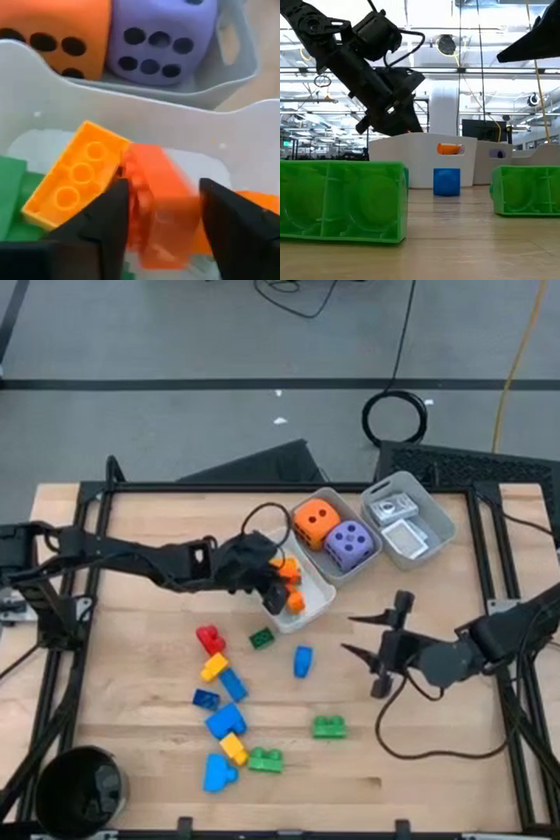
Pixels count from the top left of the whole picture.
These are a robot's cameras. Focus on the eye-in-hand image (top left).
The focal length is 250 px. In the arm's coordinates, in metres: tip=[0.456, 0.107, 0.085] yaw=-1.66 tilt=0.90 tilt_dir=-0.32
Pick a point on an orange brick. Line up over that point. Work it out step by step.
Orange brick: pixel (155, 206)
Where the gripper would land: (162, 186)
Gap right in the image ≈ -0.007 m
Gap up in the image ≈ -0.012 m
Image right, in the arm's axes = (cos(yaw), sin(yaw)) = (cos(-1.66), sin(-1.66)) = (-0.089, -0.996)
Image up, in the arm's axes = (-sin(yaw), cos(yaw)) = (0.996, -0.089)
Move = gap right · image right + gap up · image up = -0.007 · (-0.089, -0.996) + (-0.012) · (0.996, -0.089) = (-0.011, 0.008) m
Goal = tip + move = (0.456, 0.107) + (-0.011, 0.008) = (0.445, 0.115) m
Distance to move = √((-0.011)² + 0.008²) = 0.014 m
Lined up before the move (within 0.02 m)? 0.014 < 0.02, so yes
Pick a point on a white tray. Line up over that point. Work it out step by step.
White tray: pixel (5, 85)
Where the gripper would land: (162, 186)
Gap right in the image ≈ -0.083 m
Gap up in the image ≈ 0.060 m
Image right, in the arm's axes = (cos(yaw), sin(yaw)) = (cos(-1.66), sin(-1.66)) = (-0.089, -0.996)
Image up, in the arm's axes = (-sin(yaw), cos(yaw)) = (0.996, -0.089)
Move = gap right · image right + gap up · image up = -0.083 · (-0.089, -0.996) + 0.060 · (0.996, -0.089) = (0.067, 0.077) m
Goal = tip + move = (0.456, 0.107) + (0.067, 0.077) = (0.523, 0.184) m
Distance to move = √(0.067² + 0.077²) = 0.102 m
Lined up before the move (within 0.02 m)? 0.102 ≥ 0.02, so no
